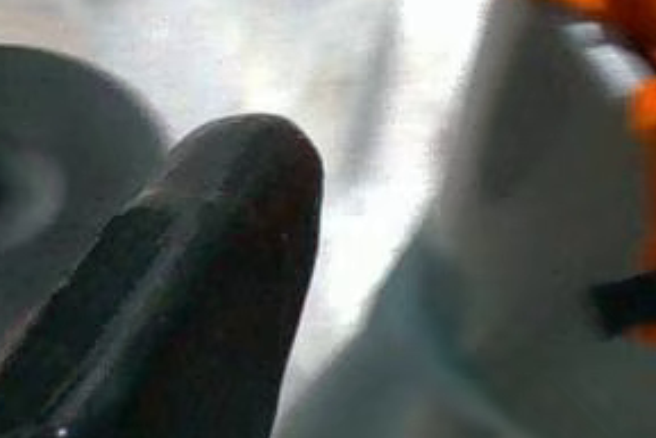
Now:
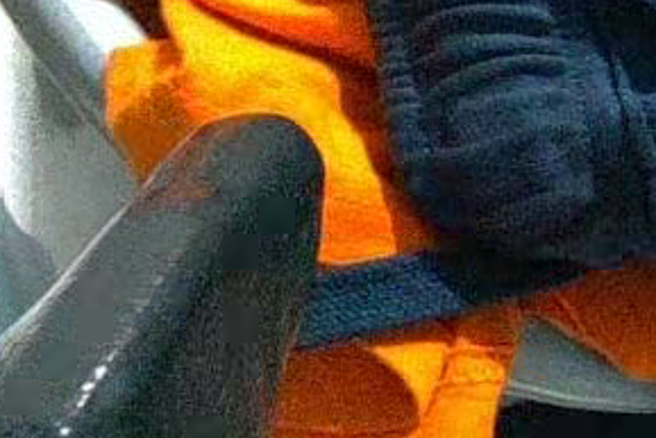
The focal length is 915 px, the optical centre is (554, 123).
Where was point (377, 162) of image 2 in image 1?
out of view
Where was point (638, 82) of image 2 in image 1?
out of view
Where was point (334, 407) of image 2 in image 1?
out of view
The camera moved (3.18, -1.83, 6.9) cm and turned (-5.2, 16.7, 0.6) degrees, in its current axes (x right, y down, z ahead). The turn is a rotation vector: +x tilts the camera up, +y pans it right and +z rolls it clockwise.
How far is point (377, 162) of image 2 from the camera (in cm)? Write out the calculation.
Same point in image 1: out of view, so can't triangulate
Depth by eye ≈ 16.9 cm
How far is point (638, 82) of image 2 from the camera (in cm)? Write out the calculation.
Same point in image 1: out of view, so can't triangulate
Depth by eye ≈ 16.7 cm
